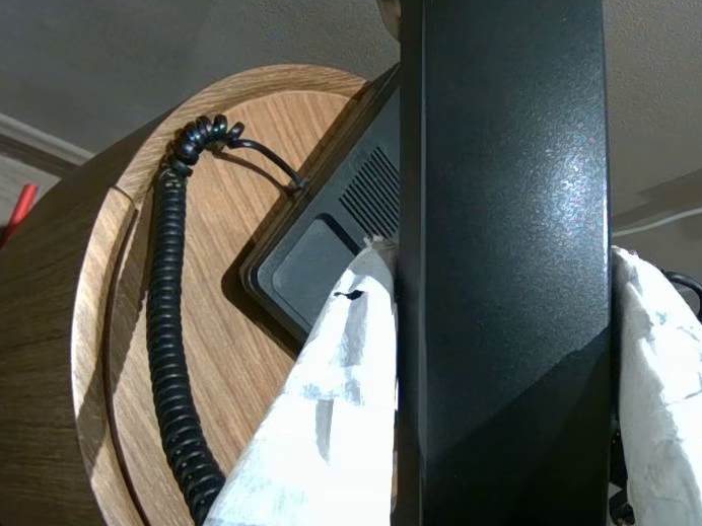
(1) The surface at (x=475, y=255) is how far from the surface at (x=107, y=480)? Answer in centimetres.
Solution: Around 28.1 centimetres.
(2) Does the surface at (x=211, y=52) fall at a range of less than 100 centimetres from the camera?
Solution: Yes.
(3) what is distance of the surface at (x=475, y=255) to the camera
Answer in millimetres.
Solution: Around 101 millimetres.
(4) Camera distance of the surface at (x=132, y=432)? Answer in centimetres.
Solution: Around 34.3 centimetres.
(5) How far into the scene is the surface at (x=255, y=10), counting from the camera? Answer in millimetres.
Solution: Around 553 millimetres.
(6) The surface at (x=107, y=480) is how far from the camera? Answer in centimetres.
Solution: Around 32.6 centimetres.
